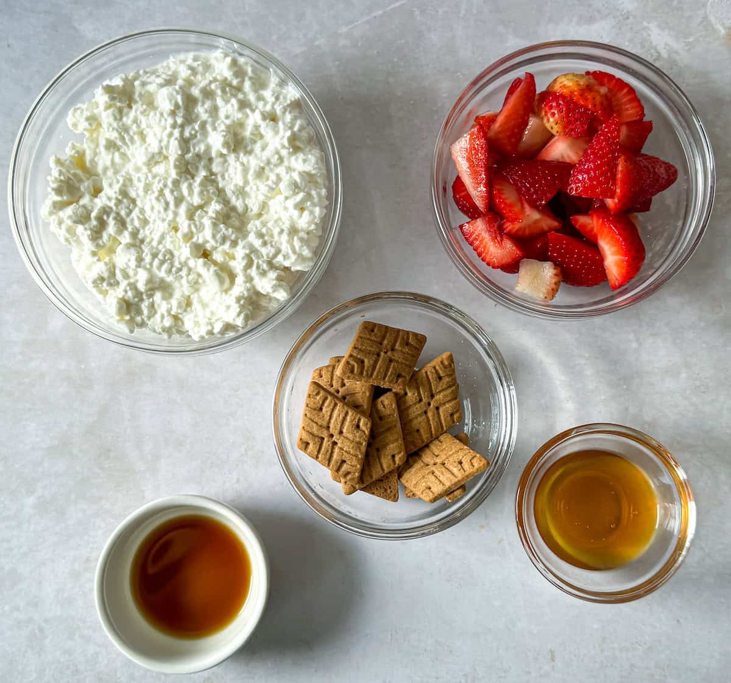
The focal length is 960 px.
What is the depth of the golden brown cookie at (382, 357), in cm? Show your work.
Edges: (348, 348), (416, 365)
True size ≈ 3.0 cm
Apparent size = sqrt((416 - 348)^2 + (365 - 348)^2) = 70 px
Depth = focal length * true size / apparent size = 960 * 3.0 / 70 = 41.1 cm
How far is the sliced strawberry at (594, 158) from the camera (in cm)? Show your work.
Edges: (612, 117), (603, 199)
True size ≈ 3.3 cm
Apparent size = sqrt((612 - 603)^2 + (199 - 117)^2) = 82 px
Depth = focal length * true size / apparent size = 960 * 3.3 / 82 = 38.6 cm
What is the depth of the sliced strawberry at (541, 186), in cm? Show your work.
Edges: (501, 171), (570, 171)
True size ≈ 2.8 cm
Apparent size = 570 - 501 = 69 px
Depth = focal length * true size / apparent size = 960 * 2.8 / 69 = 39.0 cm
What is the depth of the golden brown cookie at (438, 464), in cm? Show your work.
Edges: (405, 495), (470, 448)
True size ≈ 3.4 cm
Apparent size = sqrt((470 - 405)^2 + (495 - 448)^2) = 80 px
Depth = focal length * true size / apparent size = 960 * 3.4 / 80 = 40.8 cm
